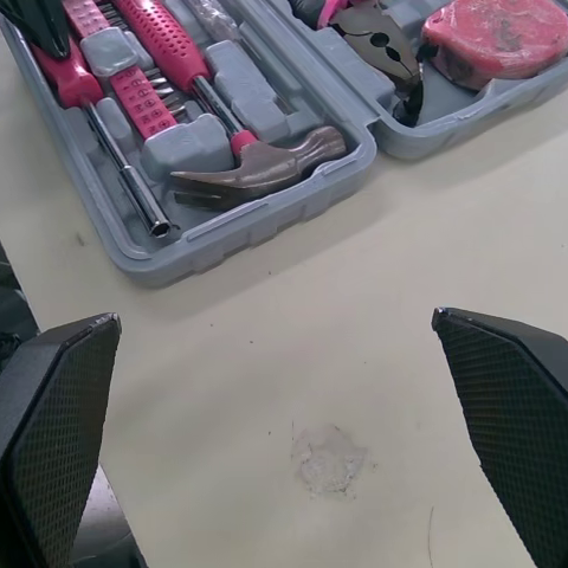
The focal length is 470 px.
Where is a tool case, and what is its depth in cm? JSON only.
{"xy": [321, 83], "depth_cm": 21.2}
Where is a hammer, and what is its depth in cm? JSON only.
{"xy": [269, 170], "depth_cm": 19.3}
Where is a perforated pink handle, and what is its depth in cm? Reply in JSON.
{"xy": [163, 36], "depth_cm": 23.4}
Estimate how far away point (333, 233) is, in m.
0.197
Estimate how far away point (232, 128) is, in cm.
20.9
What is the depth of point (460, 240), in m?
0.191
